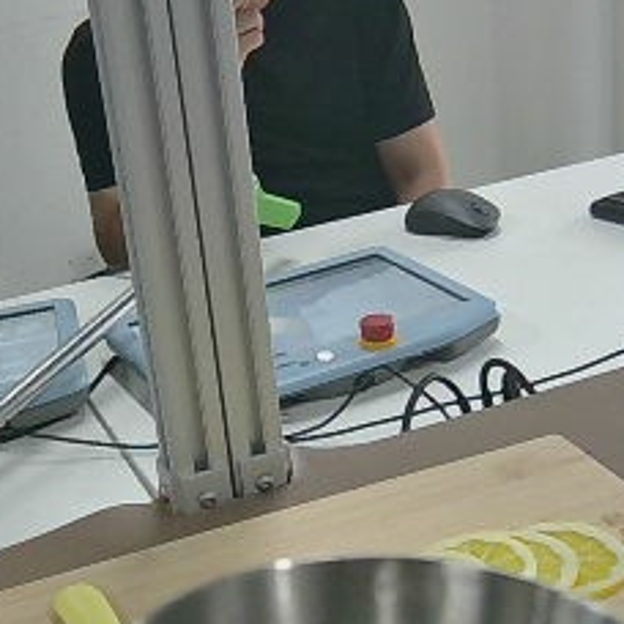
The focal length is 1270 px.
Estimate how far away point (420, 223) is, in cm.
137.2
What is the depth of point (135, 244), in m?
0.604
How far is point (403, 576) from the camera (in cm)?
23.1
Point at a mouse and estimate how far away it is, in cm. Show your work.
Position in the image: (450, 212)
Opposite edges: (406, 212), (499, 212)
Apparent size = 499 - 406 = 93 px
Actual size ≈ 9.9 cm
Depth = focal length × actual size / apparent size = 1270 × 9.9 / 93 = 135.2 cm
